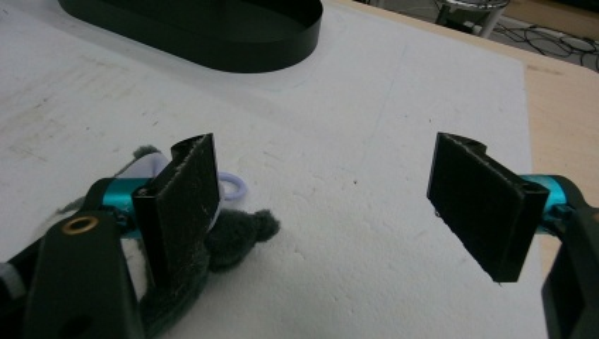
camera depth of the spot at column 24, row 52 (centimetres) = 26.0
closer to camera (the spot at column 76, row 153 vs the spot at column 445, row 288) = spot at column 445, row 288
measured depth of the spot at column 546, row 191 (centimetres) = 7.0
